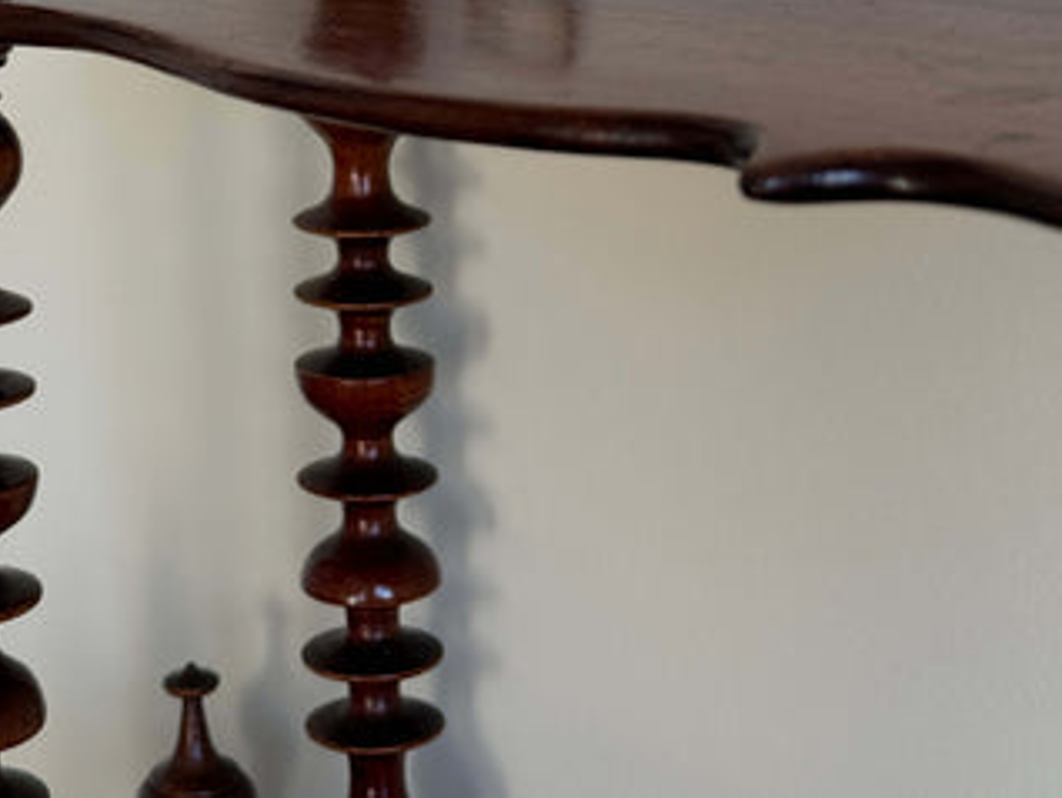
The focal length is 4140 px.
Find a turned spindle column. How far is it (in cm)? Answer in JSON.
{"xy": [369, 472], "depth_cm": 105.0}
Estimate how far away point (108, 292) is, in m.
1.18
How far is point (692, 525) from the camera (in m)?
1.05
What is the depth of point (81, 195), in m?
1.18
